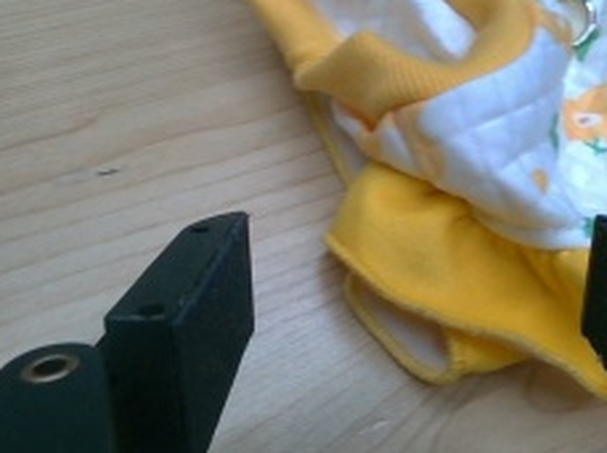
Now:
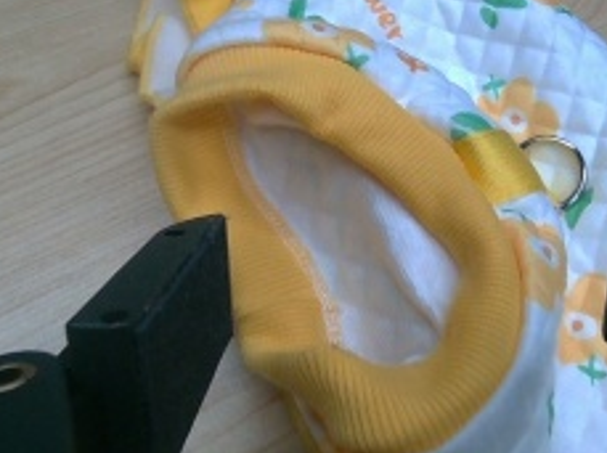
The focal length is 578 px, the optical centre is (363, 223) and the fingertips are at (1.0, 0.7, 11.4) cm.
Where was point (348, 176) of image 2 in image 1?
out of view
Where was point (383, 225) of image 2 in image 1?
[418, 8]
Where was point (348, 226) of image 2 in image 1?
[389, 21]
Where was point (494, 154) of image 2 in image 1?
out of view
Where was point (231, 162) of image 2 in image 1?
out of view
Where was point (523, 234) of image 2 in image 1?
[535, 5]
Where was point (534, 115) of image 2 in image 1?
out of view
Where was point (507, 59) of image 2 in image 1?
out of view
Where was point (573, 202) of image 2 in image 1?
[583, 41]
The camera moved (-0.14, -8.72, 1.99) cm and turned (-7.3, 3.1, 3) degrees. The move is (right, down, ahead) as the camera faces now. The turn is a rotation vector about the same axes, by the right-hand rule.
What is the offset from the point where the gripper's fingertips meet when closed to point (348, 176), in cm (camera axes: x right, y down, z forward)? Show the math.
Same point in image 1: out of view, so can't triangulate
Depth: about 14.5 cm
Right of the camera = (x - centre x) * depth / focal length = (348 - 363) * 14.5 / 578 = -0.4 cm
Down from the camera = (y - centre y) * depth / focal length = (176 - 223) * 14.5 / 578 = -1.2 cm
Offset = (right, down, depth) - fingertips = (-0.4, -1.2, 14.5) - (1.0, 0.7, 11.4) = (-1.4, -1.9, 3.1) cm
Between the fingers? no
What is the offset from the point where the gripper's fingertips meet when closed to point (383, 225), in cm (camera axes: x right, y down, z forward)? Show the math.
Same point in image 1: (418, 8)
Lens distortion: small
With the camera's turn undone = (418, 8) rotated by (7.3, -3.1, -3) degrees = (375, -82)
Parallax in y = -82 - 225 = -307 px
Pixels from centre = -82 - 223 = -305 px
Depth = (focal length * move down - pixels from centre * move ahead) / parallax = (578 * (-8.72) - (-305) * 1.99) / (-307) = (-5040.16 - (-606.95)) / (-307) = -4433.21 / (-307) = 14.4 cm
Right of the camera = (x - centre x) * depth / focal length = (383 - 363) * 14.4 / 578 = 0.5 cm
Down from the camera = (y - centre y) * depth / focal length = (225 - 223) * 14.4 / 578 = 0.0 cm
Offset = (right, down, depth) - fingertips = (0.5, 0.0, 14.4) - (1.0, 0.7, 11.4) = (-0.5, -0.7, 3.0) cm
Between the fingers? no
